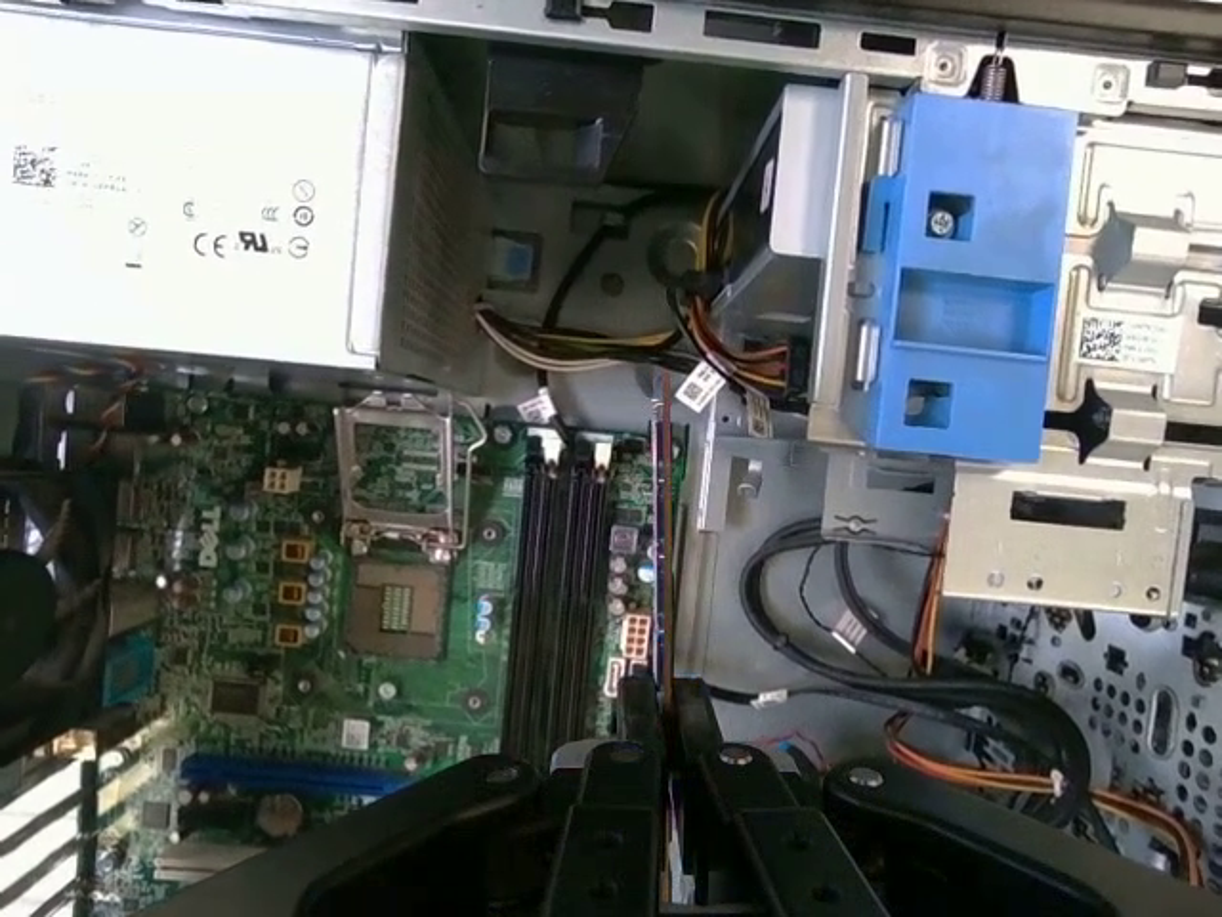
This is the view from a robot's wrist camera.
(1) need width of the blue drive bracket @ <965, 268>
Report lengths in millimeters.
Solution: 46 millimeters
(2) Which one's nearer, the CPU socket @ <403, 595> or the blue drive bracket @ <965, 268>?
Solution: the blue drive bracket
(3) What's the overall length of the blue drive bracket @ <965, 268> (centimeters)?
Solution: 8.1 centimeters
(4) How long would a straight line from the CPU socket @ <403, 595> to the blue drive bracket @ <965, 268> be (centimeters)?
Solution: 25.2 centimeters
